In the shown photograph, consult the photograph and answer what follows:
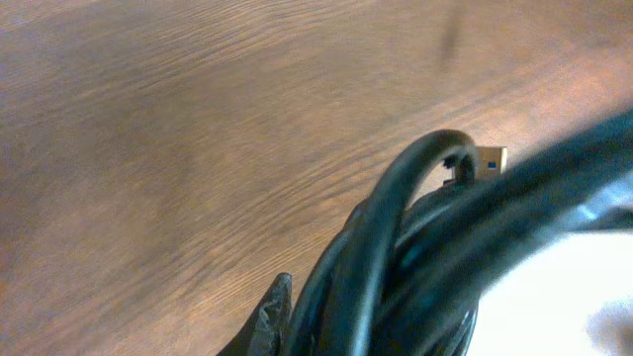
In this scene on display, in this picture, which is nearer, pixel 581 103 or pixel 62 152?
pixel 62 152

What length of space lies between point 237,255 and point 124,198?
4.06 inches

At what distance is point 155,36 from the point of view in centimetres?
29.9

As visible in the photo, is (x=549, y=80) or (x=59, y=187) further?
(x=549, y=80)

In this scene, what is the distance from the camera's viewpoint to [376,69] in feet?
1.084

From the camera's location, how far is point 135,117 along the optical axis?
0.909 feet

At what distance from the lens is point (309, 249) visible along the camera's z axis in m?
0.273

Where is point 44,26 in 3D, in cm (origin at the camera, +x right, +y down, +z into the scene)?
(-24.4, -13.6, 28.4)

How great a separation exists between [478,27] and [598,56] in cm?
16.2

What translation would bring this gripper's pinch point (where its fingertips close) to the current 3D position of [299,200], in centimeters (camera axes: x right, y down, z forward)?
(-1.5, -1.5, 18.7)

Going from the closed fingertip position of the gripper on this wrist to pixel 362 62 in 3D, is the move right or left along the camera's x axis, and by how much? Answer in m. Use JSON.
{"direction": "right", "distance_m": 0.047}

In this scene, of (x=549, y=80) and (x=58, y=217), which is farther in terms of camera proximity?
(x=549, y=80)

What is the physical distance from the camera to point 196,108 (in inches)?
11.33

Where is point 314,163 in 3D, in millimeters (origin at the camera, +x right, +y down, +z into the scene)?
(-3, -14, 293)

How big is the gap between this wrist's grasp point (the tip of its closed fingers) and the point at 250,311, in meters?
0.181

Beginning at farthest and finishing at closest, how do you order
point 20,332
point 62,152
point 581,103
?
point 581,103, point 62,152, point 20,332

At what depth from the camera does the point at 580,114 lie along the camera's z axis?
36.1cm

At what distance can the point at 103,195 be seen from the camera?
0.842 feet

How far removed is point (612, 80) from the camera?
38.3cm

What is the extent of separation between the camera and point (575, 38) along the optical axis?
0.392 m

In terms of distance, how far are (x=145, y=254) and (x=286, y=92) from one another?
0.185 m

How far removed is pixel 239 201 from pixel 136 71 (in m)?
0.152

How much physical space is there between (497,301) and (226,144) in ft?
0.924

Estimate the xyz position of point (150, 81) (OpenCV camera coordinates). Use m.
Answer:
(-0.150, -0.088, 0.287)

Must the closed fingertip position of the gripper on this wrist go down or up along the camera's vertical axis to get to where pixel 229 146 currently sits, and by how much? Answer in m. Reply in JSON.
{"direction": "up", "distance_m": 0.062}

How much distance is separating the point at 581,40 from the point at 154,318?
1.799ft

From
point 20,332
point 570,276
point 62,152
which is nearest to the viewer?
point 20,332
